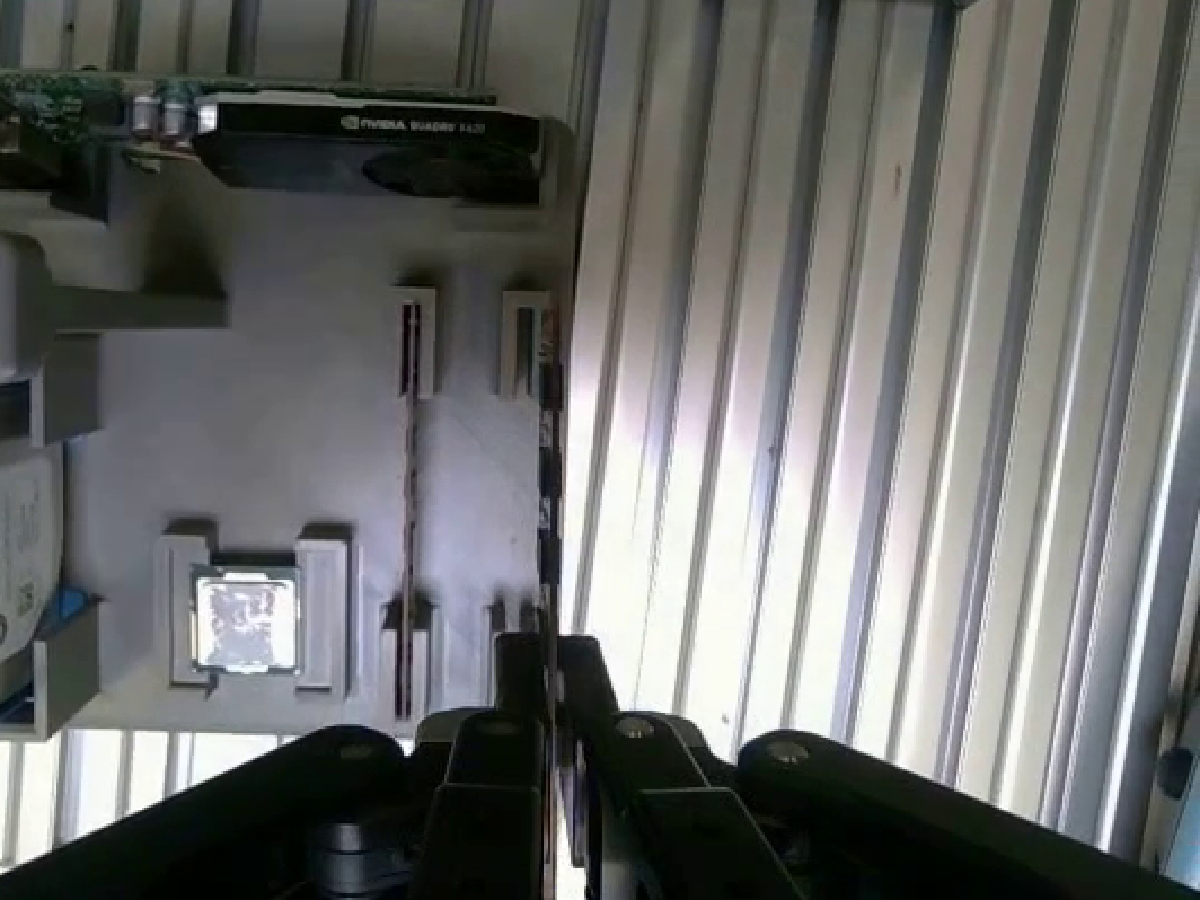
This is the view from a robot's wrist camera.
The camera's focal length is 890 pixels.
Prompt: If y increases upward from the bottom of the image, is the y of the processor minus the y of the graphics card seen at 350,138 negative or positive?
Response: negative

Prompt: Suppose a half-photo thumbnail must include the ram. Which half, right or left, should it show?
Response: left

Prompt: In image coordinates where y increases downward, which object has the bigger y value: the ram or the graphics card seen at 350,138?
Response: the ram

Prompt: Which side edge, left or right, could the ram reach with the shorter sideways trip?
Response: left

